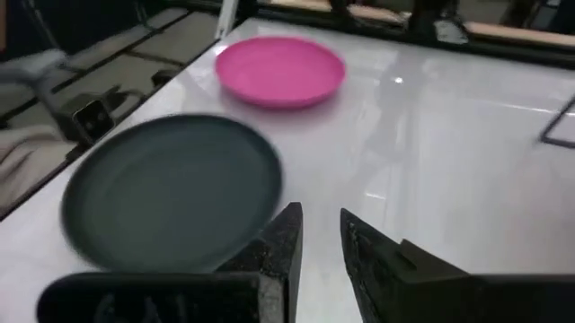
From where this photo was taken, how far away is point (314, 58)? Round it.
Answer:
0.47 meters
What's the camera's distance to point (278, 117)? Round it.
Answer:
0.39 meters
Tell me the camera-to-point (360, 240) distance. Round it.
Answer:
0.08 meters
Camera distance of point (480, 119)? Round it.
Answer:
0.40 meters
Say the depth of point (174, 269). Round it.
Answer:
0.23 meters
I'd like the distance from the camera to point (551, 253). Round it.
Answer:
0.26 meters
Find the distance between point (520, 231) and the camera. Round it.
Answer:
0.28 meters
